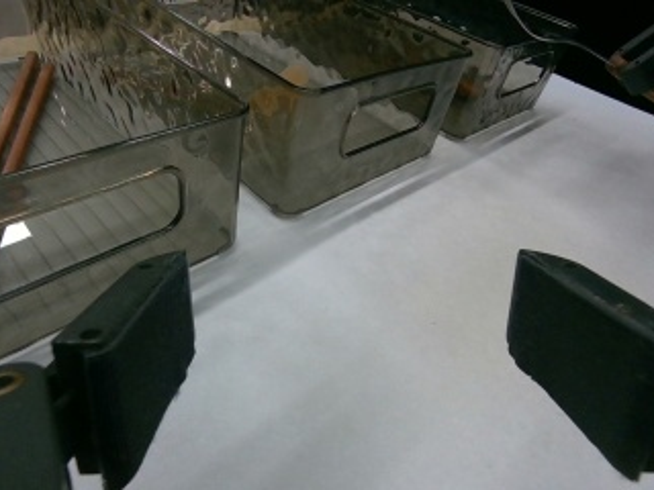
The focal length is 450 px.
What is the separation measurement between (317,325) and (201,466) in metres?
0.076

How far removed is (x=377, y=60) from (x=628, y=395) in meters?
0.320

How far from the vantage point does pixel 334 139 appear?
234 millimetres

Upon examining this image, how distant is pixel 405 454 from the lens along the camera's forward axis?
0.165 m

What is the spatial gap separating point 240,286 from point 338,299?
0.047 metres

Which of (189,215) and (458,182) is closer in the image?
(189,215)

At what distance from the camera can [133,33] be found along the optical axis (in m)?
0.222

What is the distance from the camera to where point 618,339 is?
0.072m

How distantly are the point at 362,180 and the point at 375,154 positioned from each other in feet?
0.062

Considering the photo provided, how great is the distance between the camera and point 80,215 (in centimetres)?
22.1

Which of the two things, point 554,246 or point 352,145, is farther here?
point 352,145

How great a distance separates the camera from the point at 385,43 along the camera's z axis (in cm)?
33.2

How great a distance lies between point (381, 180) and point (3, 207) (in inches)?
8.58

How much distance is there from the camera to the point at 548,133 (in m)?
0.408

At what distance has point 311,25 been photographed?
0.382m

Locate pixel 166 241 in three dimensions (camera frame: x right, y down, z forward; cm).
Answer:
(-6.8, -0.1, 18.7)

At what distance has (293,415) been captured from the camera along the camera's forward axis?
0.551ft

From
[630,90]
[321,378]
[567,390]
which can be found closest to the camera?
[567,390]

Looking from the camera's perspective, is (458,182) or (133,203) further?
(458,182)

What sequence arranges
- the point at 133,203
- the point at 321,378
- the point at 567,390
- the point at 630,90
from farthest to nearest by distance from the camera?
the point at 630,90
the point at 133,203
the point at 321,378
the point at 567,390

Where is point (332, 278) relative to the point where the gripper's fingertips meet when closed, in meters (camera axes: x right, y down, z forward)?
(-0.004, 0.009, 0.111)

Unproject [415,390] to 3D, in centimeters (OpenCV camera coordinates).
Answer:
(3.7, 6.1, 18.6)

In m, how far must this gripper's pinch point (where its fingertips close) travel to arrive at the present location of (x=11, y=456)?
0.080

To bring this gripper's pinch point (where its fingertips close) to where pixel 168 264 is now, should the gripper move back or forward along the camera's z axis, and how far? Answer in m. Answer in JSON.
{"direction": "back", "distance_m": 0.025}

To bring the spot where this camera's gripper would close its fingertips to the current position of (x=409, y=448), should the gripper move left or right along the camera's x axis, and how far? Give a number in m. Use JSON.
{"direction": "right", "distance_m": 0.024}

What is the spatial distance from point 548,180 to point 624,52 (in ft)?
0.315

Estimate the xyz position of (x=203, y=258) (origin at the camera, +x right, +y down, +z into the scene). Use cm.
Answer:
(-6.0, 0.6, 21.5)
